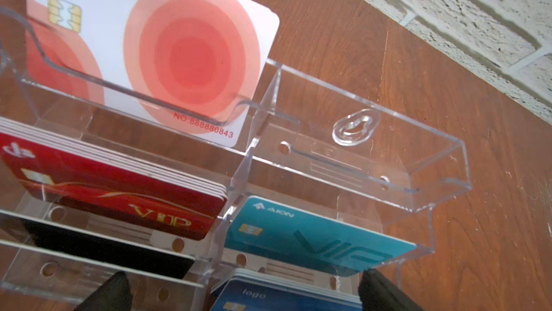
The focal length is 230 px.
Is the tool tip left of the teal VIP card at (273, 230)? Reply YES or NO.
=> YES
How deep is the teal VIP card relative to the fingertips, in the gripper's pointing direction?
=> Still 2.4 centimeters.
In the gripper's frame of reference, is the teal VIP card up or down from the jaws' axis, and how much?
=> 0.3 centimeters up relative to the gripper axis.
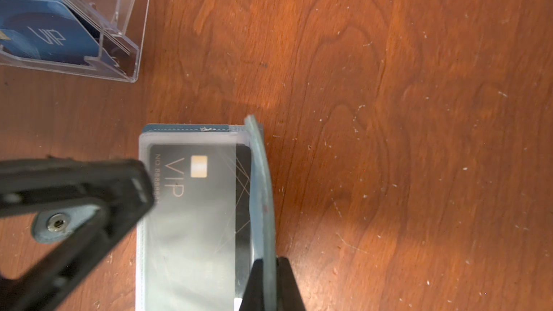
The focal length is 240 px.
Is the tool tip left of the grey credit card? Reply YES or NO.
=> NO
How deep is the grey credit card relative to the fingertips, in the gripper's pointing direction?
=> Still 3.4 centimeters.
